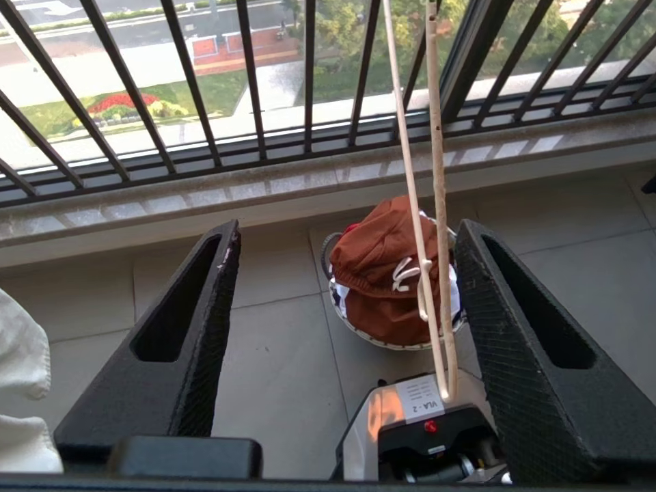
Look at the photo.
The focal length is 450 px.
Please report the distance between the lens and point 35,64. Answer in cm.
82cm.
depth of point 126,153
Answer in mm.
The camera is 1160mm from point 126,153.
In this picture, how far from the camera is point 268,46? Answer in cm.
Point 268,46 sits about 91cm away.
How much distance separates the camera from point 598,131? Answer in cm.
Maybe 144cm.
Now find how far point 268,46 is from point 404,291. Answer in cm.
Approximately 61cm.
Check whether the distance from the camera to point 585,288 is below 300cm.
Yes.
